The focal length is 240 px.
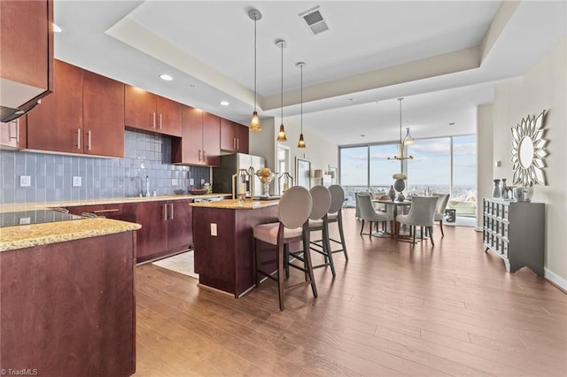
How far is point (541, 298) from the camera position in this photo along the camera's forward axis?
2264 millimetres

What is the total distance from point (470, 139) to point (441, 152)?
0.86 meters

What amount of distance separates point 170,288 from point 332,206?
7.59 ft

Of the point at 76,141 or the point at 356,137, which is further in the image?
the point at 356,137

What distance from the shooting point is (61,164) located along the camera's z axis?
3035mm

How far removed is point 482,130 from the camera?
209 inches

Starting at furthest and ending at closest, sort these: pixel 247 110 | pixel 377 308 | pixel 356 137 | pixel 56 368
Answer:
pixel 356 137, pixel 247 110, pixel 377 308, pixel 56 368

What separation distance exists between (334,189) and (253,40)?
222 centimetres

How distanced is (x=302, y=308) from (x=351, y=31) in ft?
9.78

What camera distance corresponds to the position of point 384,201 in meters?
5.12

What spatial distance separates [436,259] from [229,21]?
403cm

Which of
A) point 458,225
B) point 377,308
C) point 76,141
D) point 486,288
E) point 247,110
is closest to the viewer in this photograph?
point 377,308

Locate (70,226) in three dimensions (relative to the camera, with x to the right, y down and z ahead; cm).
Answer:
(-104, 19, 118)

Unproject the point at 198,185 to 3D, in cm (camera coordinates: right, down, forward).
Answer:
(-173, -6, 488)

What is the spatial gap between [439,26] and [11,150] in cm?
496

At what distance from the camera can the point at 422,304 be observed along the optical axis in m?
2.15

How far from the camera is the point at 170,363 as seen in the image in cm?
147

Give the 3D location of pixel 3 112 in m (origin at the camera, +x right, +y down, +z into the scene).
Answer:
(-1.48, -0.40, 1.27)

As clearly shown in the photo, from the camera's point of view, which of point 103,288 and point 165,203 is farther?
point 165,203

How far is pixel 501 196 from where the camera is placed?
362cm

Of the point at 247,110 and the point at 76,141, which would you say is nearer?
the point at 76,141

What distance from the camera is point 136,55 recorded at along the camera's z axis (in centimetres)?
269

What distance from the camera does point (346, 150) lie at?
400 inches
